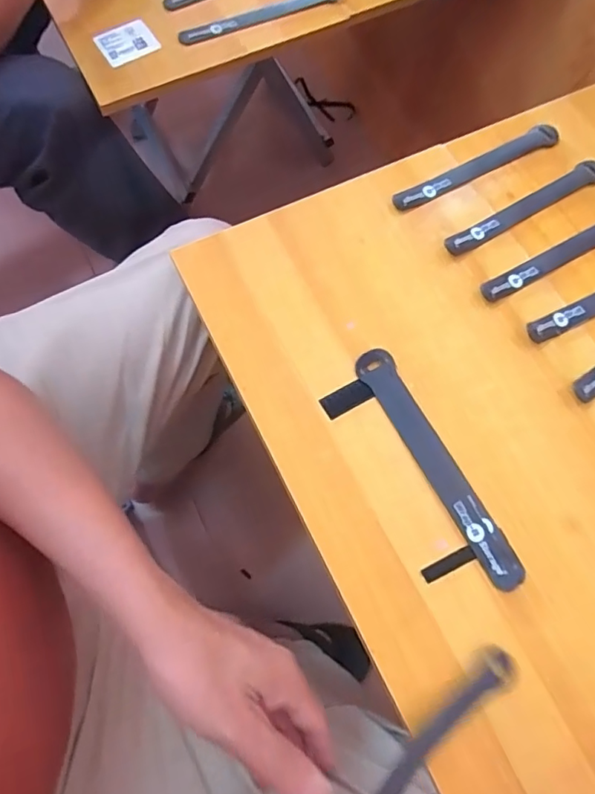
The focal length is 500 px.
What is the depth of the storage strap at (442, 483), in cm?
39.8
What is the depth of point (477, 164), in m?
0.496
